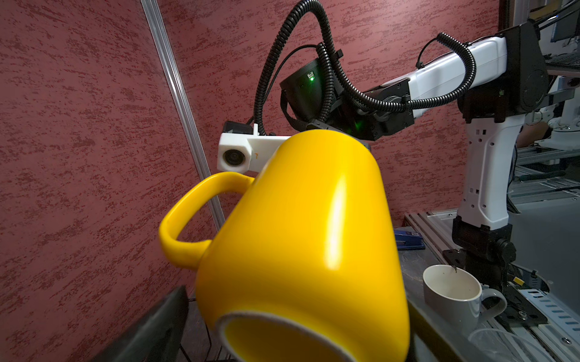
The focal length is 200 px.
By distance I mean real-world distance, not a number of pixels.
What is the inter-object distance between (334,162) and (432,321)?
65mm

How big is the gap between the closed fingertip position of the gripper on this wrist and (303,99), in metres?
0.201

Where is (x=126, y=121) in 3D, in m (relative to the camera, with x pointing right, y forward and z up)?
(-0.417, 0.524, 0.140)

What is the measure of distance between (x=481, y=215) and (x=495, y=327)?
19.0cm

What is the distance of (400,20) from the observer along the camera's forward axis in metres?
0.593

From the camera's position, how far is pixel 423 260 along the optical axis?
551 millimetres

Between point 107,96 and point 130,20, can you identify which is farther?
point 130,20

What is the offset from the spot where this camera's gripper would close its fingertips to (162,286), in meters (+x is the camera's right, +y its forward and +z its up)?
(-0.342, 0.461, -0.225)

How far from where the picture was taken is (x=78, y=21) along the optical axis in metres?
0.444

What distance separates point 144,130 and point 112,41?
8.49 inches

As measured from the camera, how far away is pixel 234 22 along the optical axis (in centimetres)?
65.4

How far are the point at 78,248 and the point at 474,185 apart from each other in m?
0.753

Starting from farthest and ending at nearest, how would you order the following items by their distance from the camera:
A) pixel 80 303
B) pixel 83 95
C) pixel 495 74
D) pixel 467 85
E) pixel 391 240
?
pixel 83 95, pixel 80 303, pixel 495 74, pixel 467 85, pixel 391 240

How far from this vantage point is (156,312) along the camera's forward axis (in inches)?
2.97

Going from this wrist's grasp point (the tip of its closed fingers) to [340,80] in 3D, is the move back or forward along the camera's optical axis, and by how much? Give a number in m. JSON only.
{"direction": "forward", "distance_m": 0.141}

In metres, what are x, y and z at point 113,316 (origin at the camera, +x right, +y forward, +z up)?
(-0.368, 0.426, -0.271)

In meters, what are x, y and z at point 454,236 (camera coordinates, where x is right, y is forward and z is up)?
(0.363, 0.443, -0.116)

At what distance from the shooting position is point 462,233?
421 millimetres

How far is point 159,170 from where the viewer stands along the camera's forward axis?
0.610 metres

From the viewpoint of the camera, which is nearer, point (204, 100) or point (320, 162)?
point (320, 162)

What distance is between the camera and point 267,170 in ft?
0.333

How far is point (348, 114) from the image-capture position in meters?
0.272

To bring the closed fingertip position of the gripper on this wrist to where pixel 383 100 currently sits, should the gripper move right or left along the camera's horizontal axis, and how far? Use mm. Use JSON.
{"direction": "right", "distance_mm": 120}

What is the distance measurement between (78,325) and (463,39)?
3.643 ft

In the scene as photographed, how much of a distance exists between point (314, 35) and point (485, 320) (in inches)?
30.19

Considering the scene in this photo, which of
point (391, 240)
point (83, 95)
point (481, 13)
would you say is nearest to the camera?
point (391, 240)

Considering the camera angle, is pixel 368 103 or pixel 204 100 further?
pixel 204 100
